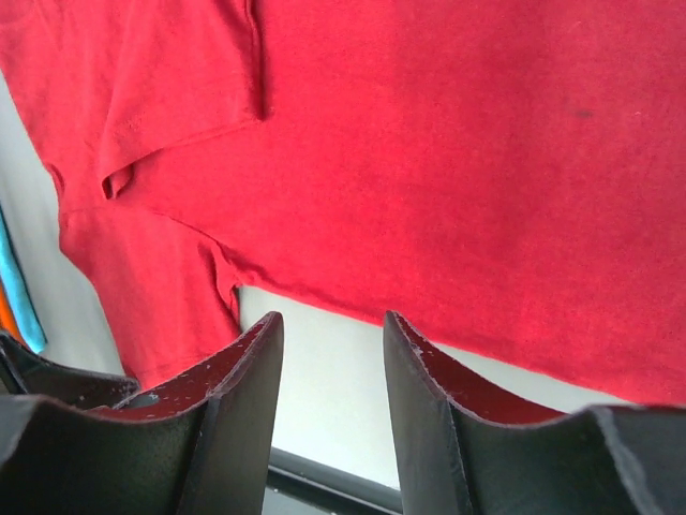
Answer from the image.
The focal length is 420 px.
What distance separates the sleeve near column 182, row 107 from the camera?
26.1 centimeters
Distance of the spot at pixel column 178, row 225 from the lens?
29.6 centimeters
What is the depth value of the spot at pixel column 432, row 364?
9.5 centimeters
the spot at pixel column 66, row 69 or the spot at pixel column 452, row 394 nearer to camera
the spot at pixel column 452, row 394
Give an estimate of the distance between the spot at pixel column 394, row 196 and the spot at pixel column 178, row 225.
16.5 centimeters
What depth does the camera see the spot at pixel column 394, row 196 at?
21.4 centimeters
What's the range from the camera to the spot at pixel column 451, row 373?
9.0 centimeters
